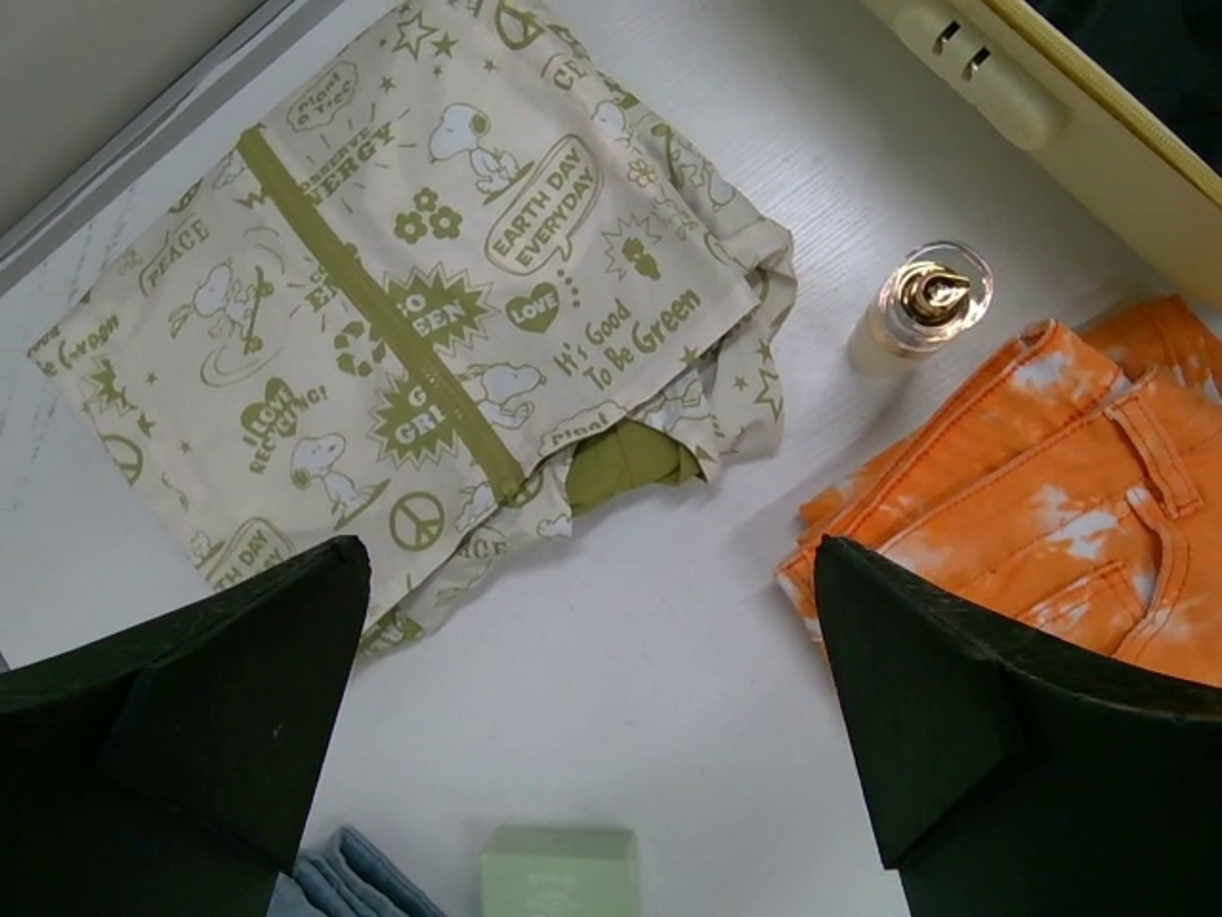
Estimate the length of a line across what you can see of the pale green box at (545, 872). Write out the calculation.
True span ≈ 8.0 cm
Endpoints: (482, 872), (636, 872)
Span in the image = 636 - 482 = 154 px
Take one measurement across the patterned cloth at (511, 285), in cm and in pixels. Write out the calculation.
True span ≈ 33.8 cm
Endpoints: (192, 552), (685, 141)
Span in the image = √((685 - 192)² + (552 - 141)²) = 642 px
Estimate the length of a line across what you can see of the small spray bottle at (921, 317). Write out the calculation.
True span ≈ 3.2 cm
Endpoints: (892, 276), (941, 346)
Span in the image = √((941 - 892)² + (346 - 276)²) = 85 px
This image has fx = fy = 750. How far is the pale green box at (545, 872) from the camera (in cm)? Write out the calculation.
Distance = focal length × true span / span in the image = 750 × 8.0 / 154 = 39.0 cm
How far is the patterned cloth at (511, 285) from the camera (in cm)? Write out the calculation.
Distance = focal length × true span / span in the image = 750 × 33.8 / 642 = 39.5 cm
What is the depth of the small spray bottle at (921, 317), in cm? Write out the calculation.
Distance = focal length × true span / span in the image = 750 × 3.2 / 85 = 28.2 cm
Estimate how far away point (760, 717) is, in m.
0.39
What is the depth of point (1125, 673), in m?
0.08
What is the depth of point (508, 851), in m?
0.39
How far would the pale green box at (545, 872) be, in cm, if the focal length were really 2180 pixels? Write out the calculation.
Distance = focal length × true span / span in the image = 2180 × 8.0 / 154 = 113.2 cm
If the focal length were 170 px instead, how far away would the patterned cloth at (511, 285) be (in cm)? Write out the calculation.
Distance = focal length × true span / span in the image = 170 × 33.8 / 642 = 9.0 cm
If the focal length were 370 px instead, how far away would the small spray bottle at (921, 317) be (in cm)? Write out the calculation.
Distance = focal length × true span / span in the image = 370 × 3.2 / 85 = 13.9 cm
